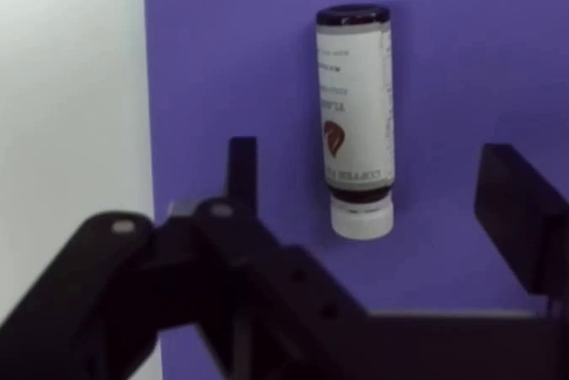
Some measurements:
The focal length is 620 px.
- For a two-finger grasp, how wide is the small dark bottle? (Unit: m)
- 0.025 m.
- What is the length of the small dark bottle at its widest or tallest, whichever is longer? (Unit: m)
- 0.084 m.
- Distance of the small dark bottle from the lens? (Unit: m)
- 0.205 m.
